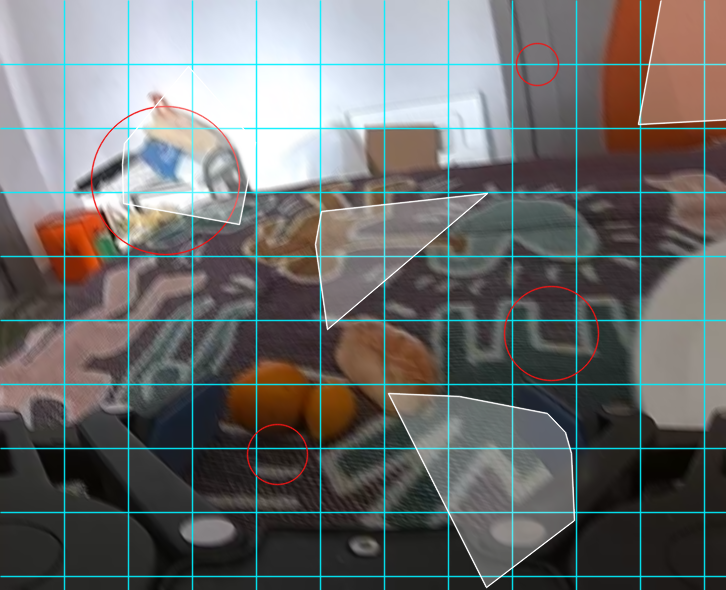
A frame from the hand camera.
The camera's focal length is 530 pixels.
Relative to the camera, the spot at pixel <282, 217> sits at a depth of 48 centimetres.
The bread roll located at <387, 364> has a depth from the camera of 26 centimetres.
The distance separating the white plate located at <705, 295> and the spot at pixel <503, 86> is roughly 148 centimetres.
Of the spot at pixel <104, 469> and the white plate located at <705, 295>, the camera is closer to the spot at pixel <104, 469>.
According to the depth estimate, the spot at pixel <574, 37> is 136 centimetres from the camera.
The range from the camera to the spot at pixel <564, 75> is 143 centimetres.
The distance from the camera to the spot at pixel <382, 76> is 161 centimetres.
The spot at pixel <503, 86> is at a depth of 151 centimetres.
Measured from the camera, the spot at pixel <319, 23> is 156 centimetres away.
